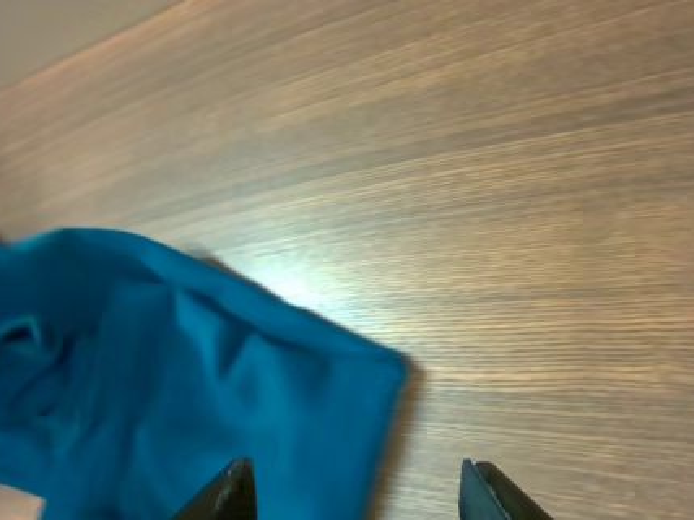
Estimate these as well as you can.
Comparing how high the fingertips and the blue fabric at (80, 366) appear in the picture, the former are lower.
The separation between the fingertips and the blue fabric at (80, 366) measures 0.445 m.
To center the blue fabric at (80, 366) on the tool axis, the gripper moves 0.256 m left and 0.179 m down.
